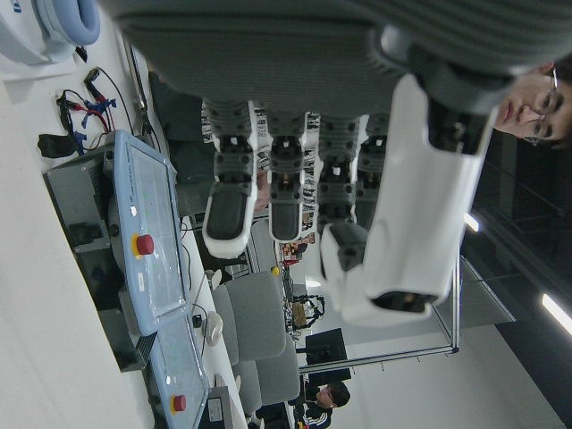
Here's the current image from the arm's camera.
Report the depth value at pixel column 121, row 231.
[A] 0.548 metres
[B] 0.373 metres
[A] 0.548 metres

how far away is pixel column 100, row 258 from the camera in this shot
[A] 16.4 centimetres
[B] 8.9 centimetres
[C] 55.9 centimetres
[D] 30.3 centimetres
[C] 55.9 centimetres

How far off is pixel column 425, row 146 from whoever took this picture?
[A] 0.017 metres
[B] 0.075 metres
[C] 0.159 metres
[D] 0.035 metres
[B] 0.075 metres

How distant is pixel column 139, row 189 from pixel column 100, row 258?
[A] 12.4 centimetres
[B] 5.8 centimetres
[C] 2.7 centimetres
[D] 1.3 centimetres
[A] 12.4 centimetres

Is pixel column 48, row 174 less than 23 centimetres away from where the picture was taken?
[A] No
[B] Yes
[A] No

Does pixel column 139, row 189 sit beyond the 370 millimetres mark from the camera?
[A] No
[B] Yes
[B] Yes

